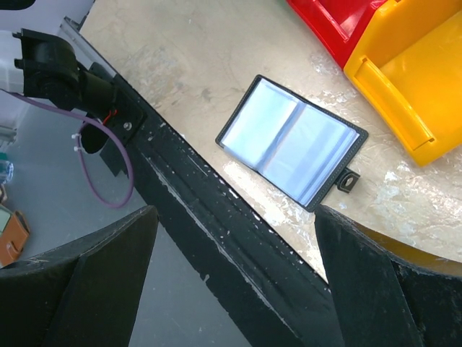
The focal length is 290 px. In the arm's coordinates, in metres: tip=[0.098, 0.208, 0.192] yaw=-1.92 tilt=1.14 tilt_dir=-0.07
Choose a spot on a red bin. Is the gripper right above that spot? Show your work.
Red bin: pixel (350, 16)
Spot straight below the gripper: (320, 222)
Error right in the picture ≈ 0.046 m
Error up in the picture ≈ 0.223 m
Picture right, in the arm's axes = (cos(yaw), sin(yaw)) = (cos(-1.92), sin(-1.92)) = (-0.342, -0.940)
Picture up, in the arm's axes = (-sin(yaw), cos(yaw)) = (0.940, -0.342)
Move = error right × picture right + error up × picture up = 0.046 × (-0.342, -0.940) + 0.223 × (0.940, -0.342) = (0.194, -0.120) m
Target = tip + move = (0.098, 0.208) + (0.194, -0.120) = (0.292, 0.088) m
Distance to move = √(0.194² + (-0.120)²) = 0.228 m
Lined up (within 0.02 m)? 0.228 ≥ 0.02, so no
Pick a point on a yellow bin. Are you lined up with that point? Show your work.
Yellow bin: pixel (405, 63)
Spot straight below the gripper: (320, 222)
Error right in the picture ≈ 0.092 m
Error up in the picture ≈ 0.153 m
Picture right, in the arm's axes = (cos(yaw), sin(yaw)) = (cos(-1.92), sin(-1.92)) = (-0.342, -0.940)
Picture up, in the arm's axes = (-sin(yaw), cos(yaw)) = (0.940, -0.342)
Move = error right × picture right + error up × picture up = 0.092 × (-0.342, -0.940) + 0.153 × (0.940, -0.342) = (0.112, -0.139) m
Target = tip + move = (0.098, 0.208) + (0.112, -0.139) = (0.210, 0.069) m
Distance to move = √(0.112² + (-0.139)²) = 0.179 m
Lined up (within 0.02 m)? 0.179 ≥ 0.02, so no
